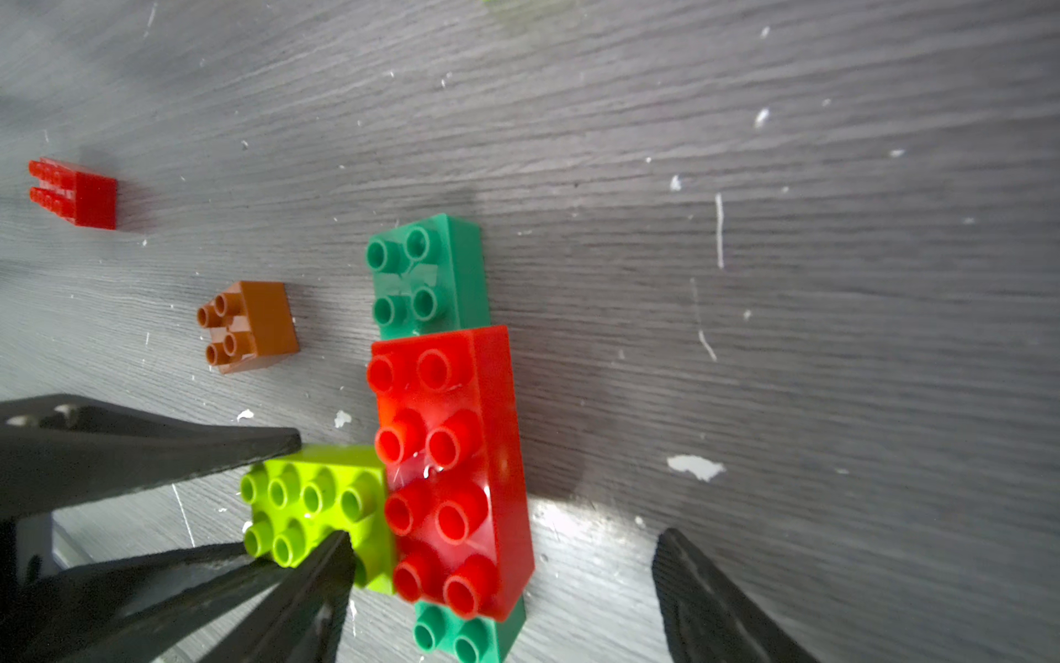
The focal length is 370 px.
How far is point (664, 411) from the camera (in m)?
0.101
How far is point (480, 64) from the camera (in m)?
0.118
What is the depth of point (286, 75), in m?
0.162
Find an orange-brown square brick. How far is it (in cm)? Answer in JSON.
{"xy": [247, 327], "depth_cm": 15.9}
